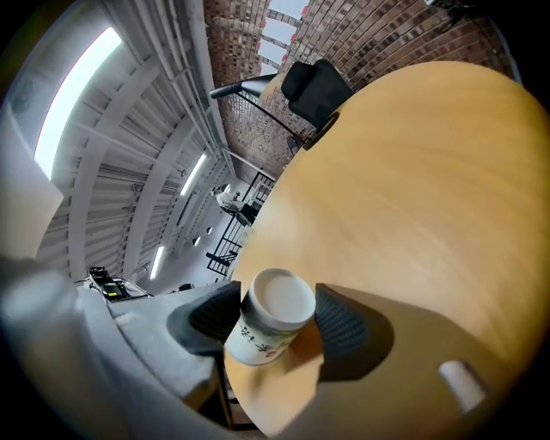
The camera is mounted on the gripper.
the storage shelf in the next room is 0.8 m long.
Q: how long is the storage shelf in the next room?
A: 0.8 m
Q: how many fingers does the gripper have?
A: two fingers
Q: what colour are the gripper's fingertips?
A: they're black.
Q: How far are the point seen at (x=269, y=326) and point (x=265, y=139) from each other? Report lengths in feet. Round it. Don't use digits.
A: ten feet
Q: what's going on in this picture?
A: a gripper is holding a small container with a printed pattern over a table in a big room with brick walls and a ribbed ceiling.
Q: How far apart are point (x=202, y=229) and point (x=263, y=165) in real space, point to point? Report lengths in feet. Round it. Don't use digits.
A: eleven feet
